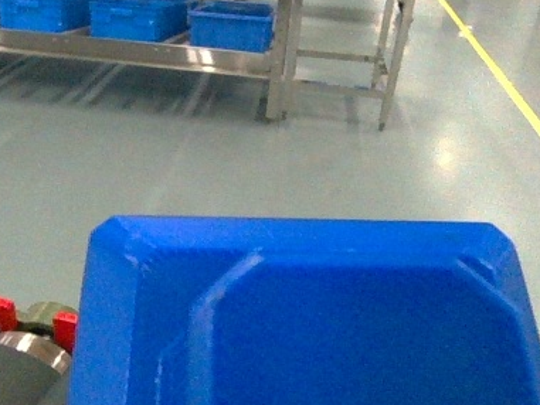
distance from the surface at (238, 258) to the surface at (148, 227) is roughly 0.014 meters
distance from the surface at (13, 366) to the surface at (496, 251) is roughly 0.373 meters
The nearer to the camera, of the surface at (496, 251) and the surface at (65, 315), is the surface at (496, 251).
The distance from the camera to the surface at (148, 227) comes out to 0.070 meters.
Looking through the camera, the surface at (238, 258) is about 0.064 meters away.
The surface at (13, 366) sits 0.369 meters from the camera.
